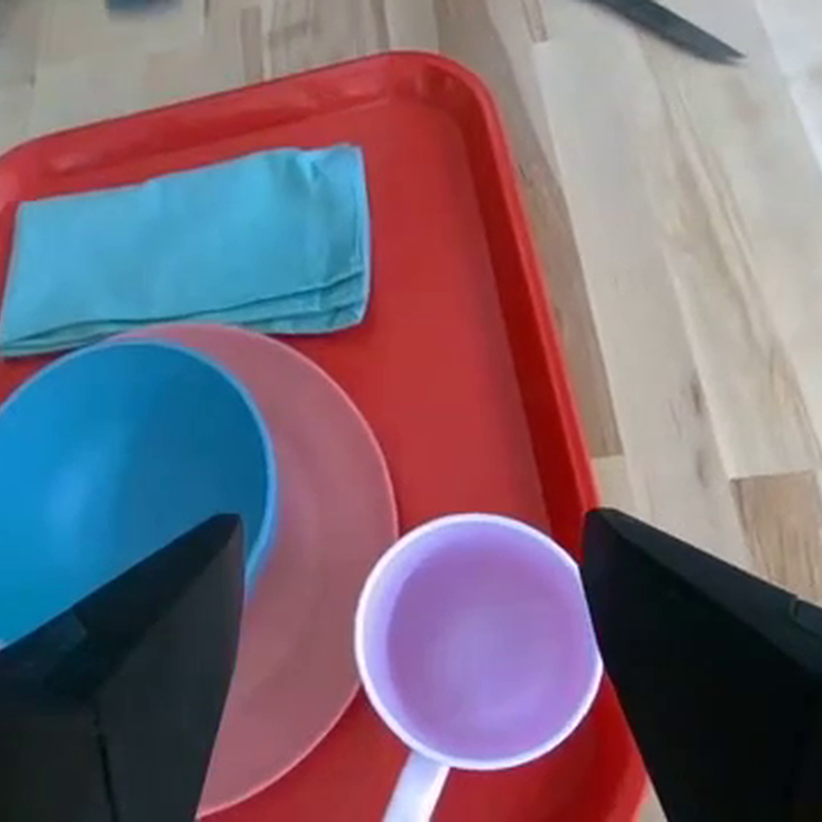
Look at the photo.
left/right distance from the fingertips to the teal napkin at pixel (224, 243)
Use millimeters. Should be 83 mm left.
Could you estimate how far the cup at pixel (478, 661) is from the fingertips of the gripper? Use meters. Roughly 0.200 m.
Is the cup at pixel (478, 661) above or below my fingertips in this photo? The cup at pixel (478, 661) appears below the fingertips in the photo.
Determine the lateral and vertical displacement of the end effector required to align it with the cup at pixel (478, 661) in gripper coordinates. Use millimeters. Move 42 mm right and 136 mm down.
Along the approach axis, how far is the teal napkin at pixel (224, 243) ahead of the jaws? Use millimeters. 359 mm more.
